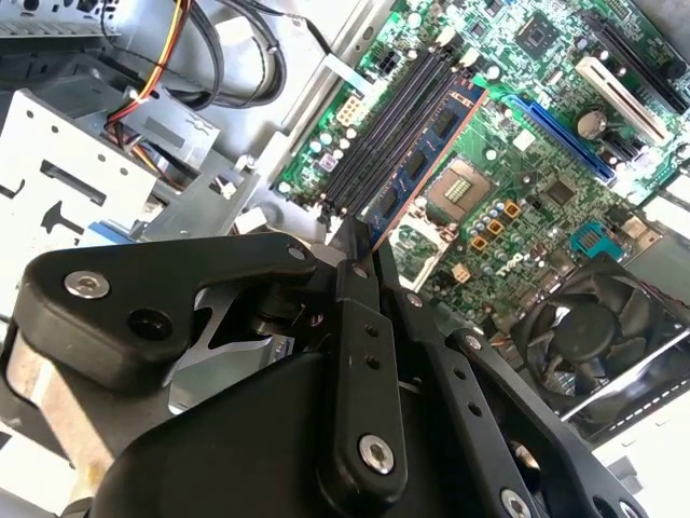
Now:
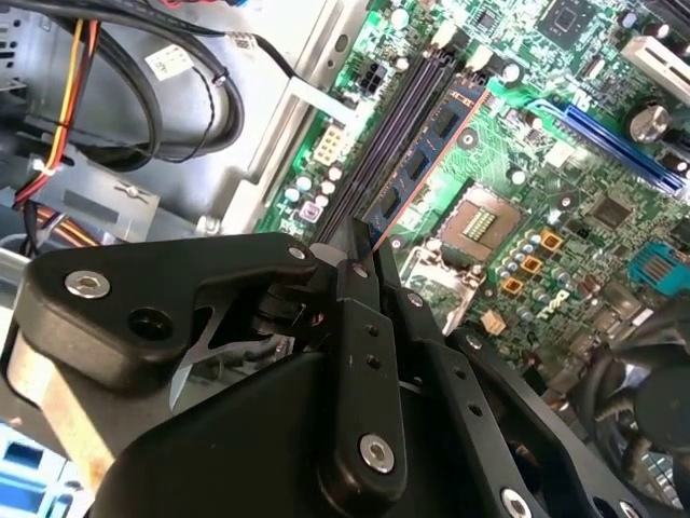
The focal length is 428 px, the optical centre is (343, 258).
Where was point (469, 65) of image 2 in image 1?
[462, 61]
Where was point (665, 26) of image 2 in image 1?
[606, 51]
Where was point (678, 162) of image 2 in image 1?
[611, 157]
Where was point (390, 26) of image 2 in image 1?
[407, 25]
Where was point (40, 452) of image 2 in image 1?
hidden
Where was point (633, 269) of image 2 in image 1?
[574, 241]
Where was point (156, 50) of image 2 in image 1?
[228, 19]
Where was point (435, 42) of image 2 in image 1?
[438, 41]
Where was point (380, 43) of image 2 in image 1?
[397, 37]
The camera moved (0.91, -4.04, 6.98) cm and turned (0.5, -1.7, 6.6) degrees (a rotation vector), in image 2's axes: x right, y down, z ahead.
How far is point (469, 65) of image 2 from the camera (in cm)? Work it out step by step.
Match in image 1: (462, 61)
Lens distortion: small
With the camera's turn undone = (462, 61) rotated by (-0.5, 1.7, -6.6) degrees = (452, 51)
Parallax in x = 452 - 469 = -17 px
Pixels from centre = 452 - 343 = 109 px
Depth = (focal length * move right - pixels from centre * move ahead) / parallax = (428 * 0.91 - 109 * 6.98) / (-17) = (389.48 - 760.82) / (-17) = -371.34 / (-17) = 21.8 cm
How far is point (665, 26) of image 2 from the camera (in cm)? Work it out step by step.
Match in image 1: (606, 51)
Lens distortion: small
With the camera's turn undone = (606, 51) rotated by (-0.5, 1.7, -6.6) degrees = (597, 22)
Parallax in x = 597 - 665 = -68 px
Pixels from centre = 597 - 343 = 254 px
Depth = (focal length * move right - pixels from centre * move ahead) / parallax = (428 * 0.91 - 254 * 6.98) / (-68) = (389.48 - 1772.92) / (-68) = -1383.44 / (-68) = 20.3 cm
